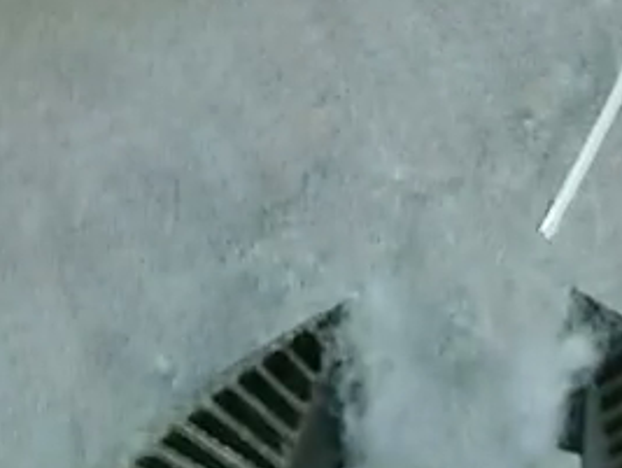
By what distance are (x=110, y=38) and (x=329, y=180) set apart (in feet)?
0.332

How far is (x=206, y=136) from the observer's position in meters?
0.305

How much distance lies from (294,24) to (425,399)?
0.373ft

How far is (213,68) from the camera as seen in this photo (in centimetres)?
31.0

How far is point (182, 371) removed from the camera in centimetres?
29.0

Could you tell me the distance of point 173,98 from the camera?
316 mm

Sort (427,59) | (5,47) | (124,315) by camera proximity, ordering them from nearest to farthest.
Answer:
(427,59) < (124,315) < (5,47)

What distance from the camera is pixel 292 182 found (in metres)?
0.285

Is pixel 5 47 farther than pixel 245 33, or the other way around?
pixel 5 47

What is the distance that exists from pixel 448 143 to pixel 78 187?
0.408ft

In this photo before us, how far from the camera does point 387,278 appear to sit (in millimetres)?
263

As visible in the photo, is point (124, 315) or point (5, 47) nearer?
point (124, 315)

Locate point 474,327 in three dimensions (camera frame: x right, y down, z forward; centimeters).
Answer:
(3.8, 2.2, 24.7)

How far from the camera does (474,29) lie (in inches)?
10.43

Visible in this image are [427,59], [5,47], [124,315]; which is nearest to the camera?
[427,59]

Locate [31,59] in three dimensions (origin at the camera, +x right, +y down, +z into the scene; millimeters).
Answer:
(-92, -58, 354)

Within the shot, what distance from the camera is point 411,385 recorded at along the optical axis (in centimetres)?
25.3

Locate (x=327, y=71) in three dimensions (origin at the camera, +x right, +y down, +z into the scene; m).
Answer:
(0.004, -0.045, 0.287)

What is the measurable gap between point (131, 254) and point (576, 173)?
5.27 inches

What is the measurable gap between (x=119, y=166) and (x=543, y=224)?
13.7 centimetres

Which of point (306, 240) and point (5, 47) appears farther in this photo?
point (5, 47)

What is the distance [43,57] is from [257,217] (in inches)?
4.33

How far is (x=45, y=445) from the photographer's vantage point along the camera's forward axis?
31.1cm
